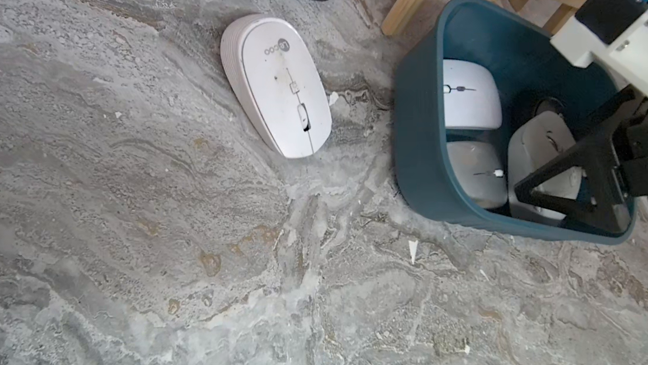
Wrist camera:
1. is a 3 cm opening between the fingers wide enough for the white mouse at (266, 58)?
no
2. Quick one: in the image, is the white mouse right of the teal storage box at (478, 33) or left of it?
left
